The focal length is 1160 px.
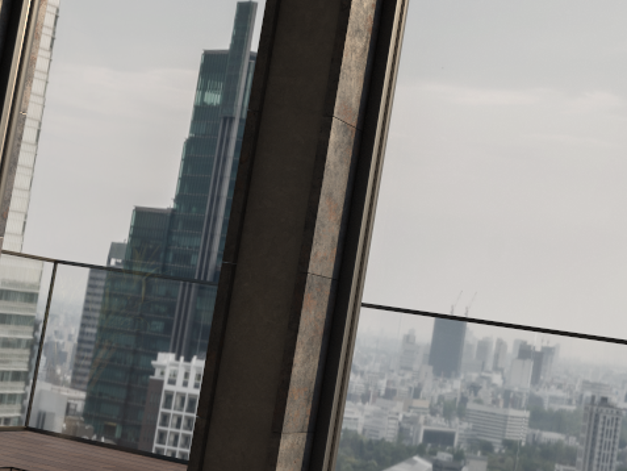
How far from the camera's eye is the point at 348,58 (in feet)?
14.7

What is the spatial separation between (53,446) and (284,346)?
139cm

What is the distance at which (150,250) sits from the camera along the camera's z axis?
5.10m

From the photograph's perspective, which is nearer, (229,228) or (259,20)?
(229,228)

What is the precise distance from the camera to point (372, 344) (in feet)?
14.9

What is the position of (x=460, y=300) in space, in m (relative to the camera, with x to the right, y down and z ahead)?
(0.56, 0.25, 4.40)

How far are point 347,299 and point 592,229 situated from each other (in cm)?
100

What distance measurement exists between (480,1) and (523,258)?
40.9 inches

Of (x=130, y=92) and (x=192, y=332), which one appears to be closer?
(x=192, y=332)

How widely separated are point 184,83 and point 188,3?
0.36 metres

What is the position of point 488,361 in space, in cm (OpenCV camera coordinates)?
(65, 47, 431)

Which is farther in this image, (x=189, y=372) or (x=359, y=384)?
(x=189, y=372)

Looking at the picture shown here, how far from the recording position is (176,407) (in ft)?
16.1

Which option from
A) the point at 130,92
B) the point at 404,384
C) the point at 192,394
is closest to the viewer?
the point at 404,384

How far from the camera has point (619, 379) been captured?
13.3 feet

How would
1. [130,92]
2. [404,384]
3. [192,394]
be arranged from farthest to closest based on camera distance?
[130,92]
[192,394]
[404,384]

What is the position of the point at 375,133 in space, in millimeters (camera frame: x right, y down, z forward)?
(247, -405, 4624)

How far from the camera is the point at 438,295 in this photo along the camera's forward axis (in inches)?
175

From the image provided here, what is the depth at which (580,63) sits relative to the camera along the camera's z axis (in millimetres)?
4302

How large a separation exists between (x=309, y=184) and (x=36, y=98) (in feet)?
5.54

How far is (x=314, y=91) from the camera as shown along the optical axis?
178 inches

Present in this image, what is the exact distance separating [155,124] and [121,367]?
1.06 m

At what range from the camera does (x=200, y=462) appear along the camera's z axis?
14.7 ft
